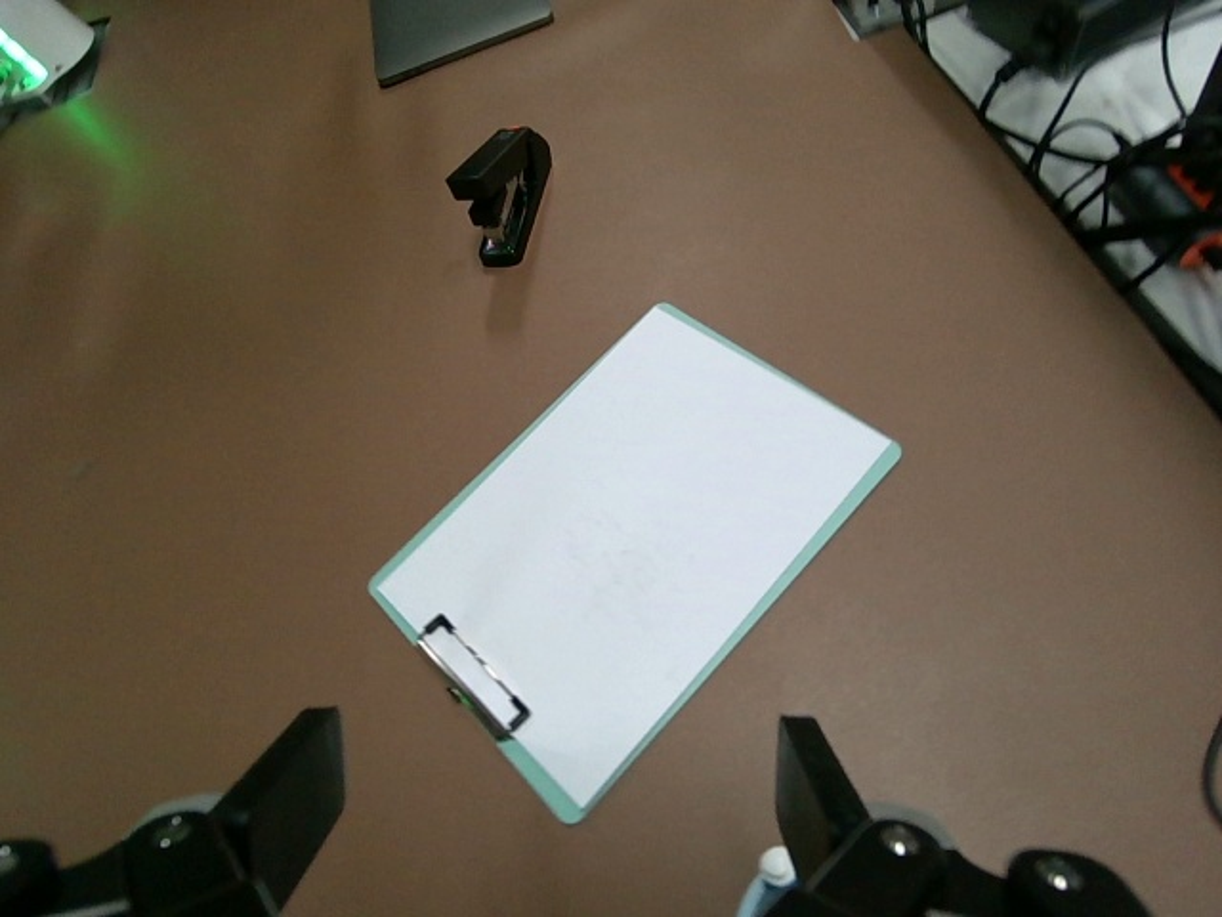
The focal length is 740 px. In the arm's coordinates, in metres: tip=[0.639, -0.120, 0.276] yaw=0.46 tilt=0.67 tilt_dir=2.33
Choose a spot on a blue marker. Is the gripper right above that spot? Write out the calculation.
Blue marker: at (768, 875)
Spot straight below the gripper: (713, 816)
Gap right in the picture ≈ 0.032 m
Gap up in the picture ≈ -0.029 m
Picture right, in the arm's axes = (cos(yaw), sin(yaw)) = (cos(0.46), sin(0.46)) = (0.896, 0.444)
Picture up, in the arm's axes = (-sin(yaw), cos(yaw)) = (-0.444, 0.896)
Move = gap right × picture right + gap up × picture up = 0.032 × (0.896, 0.444) + (-0.029) × (-0.444, 0.896) = (0.042, -0.012) m
Target = tip + move = (0.639, -0.120) + (0.042, -0.012) = (0.681, -0.132) m
Length of the move = √(0.042² + (-0.012)²) = 0.044 m
Lined up (within 0.02 m)? 0.044 ≥ 0.02, so no
